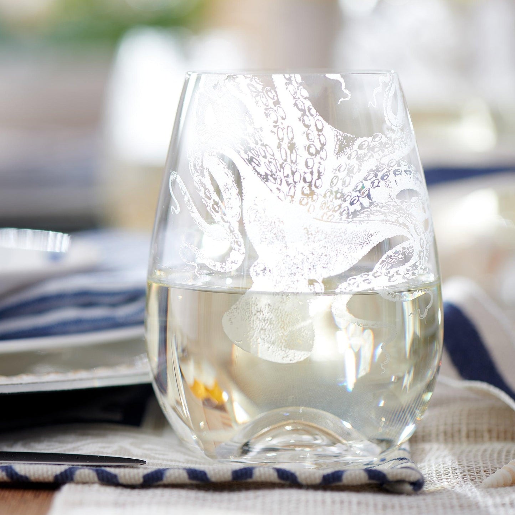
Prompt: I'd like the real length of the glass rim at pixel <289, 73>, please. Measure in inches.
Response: 2.5 in.

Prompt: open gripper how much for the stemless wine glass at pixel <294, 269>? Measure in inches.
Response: 3.4 in.

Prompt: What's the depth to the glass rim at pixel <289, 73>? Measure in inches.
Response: 12.7 in.

